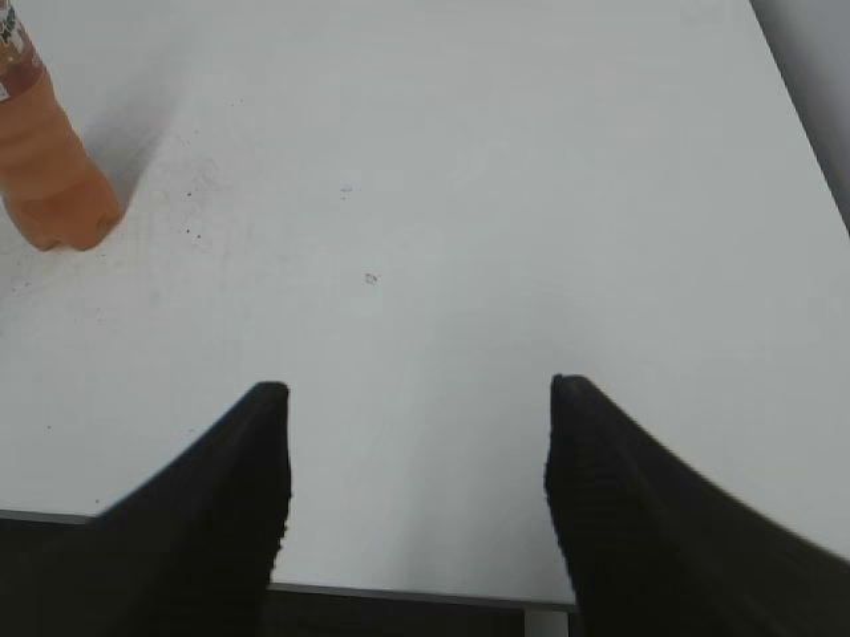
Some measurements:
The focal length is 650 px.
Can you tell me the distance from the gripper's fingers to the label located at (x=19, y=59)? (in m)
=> My estimate: 0.337 metres.
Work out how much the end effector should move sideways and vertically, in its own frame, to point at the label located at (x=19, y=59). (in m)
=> The gripper should go 0.203 metres to the left and 0.044 metres up.
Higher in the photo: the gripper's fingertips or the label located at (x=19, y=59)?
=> The label located at (x=19, y=59) is higher in the photo.
